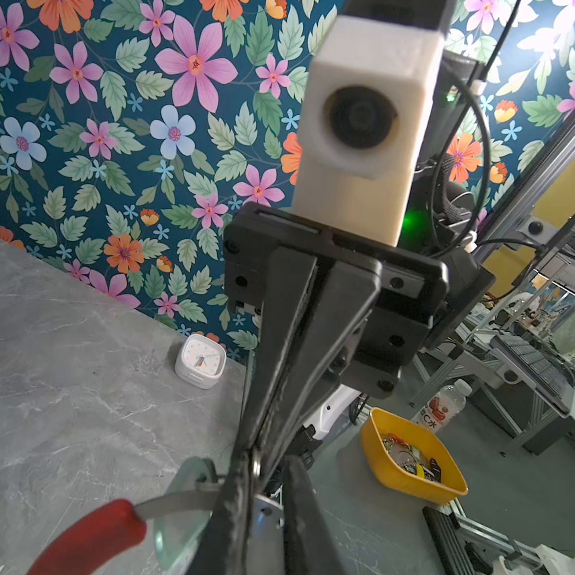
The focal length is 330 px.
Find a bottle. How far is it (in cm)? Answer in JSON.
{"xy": [446, 403], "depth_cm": 87.1}
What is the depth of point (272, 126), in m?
0.630
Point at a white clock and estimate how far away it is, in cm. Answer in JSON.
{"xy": [201, 358], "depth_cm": 65.3}
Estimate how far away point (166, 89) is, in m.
0.610
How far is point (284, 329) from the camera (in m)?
0.119
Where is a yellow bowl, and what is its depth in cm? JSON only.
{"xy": [440, 492], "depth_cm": 70.1}
